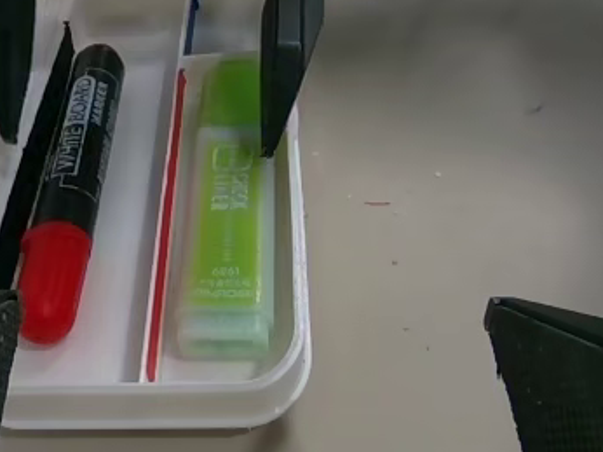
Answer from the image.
(1) The red marker at <63, 187> to the lime-green highlighter at <229, 205>, how far?
Solution: 4.9 cm
(2) The surface at <81, 61> to the surface at <516, 374>, how far?
Solution: 18.8 cm
(3) The surface at <551, 363> to the surface at <354, 288>, how far?
Solution: 10.0 cm
(4) The surface at <502, 266> to the surface at <328, 234>, how far?
Solution: 4.8 cm
(5) The surface at <478, 84> vs the surface at <516, 374>: is the first one nearer the camera?
Solution: no
(6) Is the surface at <551, 363> nearer than 6.7 cm to the camera or not?
Solution: no
(7) how far away is the lime-green highlighter at <229, 205> from the camera in this shot
Solution: 18.8 cm
(8) distance camera the red marker at <63, 187>
Solution: 19.3 cm
